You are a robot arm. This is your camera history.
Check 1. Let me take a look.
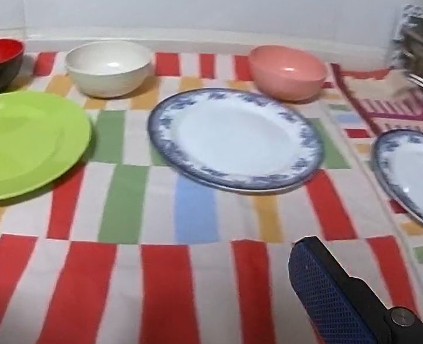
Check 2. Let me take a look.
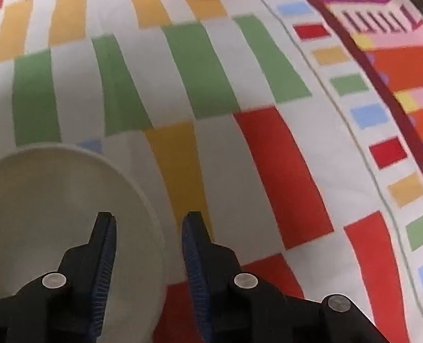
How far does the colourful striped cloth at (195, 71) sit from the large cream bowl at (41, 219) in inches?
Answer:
6.5 inches
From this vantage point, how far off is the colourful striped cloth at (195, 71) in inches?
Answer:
9.8 inches
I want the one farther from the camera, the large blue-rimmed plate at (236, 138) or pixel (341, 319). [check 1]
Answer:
the large blue-rimmed plate at (236, 138)
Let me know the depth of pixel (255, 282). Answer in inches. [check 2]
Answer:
3.3 inches
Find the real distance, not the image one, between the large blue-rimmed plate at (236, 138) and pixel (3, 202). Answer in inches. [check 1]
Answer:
10.8 inches
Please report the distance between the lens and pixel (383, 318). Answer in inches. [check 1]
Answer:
3.0 inches
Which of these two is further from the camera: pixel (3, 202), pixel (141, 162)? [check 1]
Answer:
pixel (141, 162)
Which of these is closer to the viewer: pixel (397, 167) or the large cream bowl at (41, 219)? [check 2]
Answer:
the large cream bowl at (41, 219)
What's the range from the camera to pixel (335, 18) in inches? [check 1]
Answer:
23.6 inches
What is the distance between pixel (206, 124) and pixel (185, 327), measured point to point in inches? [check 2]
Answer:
5.4 inches
